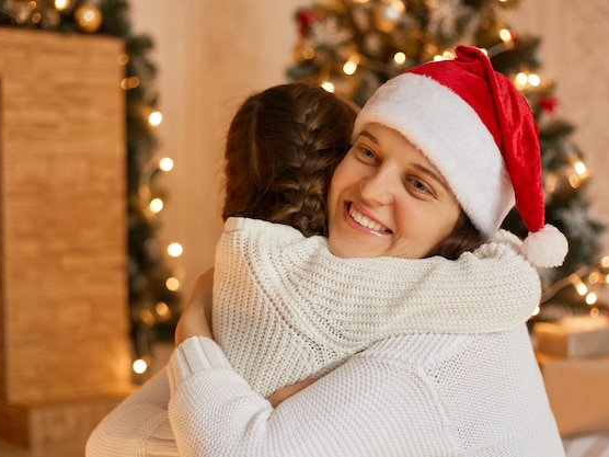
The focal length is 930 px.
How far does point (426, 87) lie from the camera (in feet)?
4.66

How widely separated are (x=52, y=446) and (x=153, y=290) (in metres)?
0.86

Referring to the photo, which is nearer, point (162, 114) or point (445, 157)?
point (445, 157)

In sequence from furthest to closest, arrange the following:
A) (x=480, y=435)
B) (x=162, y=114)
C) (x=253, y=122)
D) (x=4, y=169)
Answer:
(x=162, y=114) → (x=4, y=169) → (x=253, y=122) → (x=480, y=435)

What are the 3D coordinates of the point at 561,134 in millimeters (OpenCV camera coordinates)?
(1007, -369, 3660)

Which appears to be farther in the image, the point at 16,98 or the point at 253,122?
the point at 16,98

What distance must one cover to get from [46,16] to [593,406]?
2525mm

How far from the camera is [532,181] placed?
139 cm

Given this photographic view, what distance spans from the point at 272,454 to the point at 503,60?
2760 millimetres

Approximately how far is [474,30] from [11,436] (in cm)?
241

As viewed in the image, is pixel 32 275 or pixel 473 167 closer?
pixel 473 167

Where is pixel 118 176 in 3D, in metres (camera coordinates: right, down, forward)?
(-0.75, -0.21, 3.80)

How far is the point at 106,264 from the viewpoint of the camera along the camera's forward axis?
12.4ft

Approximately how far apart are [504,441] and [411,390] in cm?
17

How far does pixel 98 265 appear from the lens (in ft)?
12.4

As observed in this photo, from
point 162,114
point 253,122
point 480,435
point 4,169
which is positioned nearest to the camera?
point 480,435

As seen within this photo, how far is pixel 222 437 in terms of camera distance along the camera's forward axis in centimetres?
118

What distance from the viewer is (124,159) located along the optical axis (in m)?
3.84

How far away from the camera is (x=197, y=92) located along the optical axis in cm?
503

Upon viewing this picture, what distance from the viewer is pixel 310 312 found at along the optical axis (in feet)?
4.23

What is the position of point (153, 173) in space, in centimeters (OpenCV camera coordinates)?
(-67, -24, 418)

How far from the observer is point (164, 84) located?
4.90 meters

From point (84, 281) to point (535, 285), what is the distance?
2703 millimetres
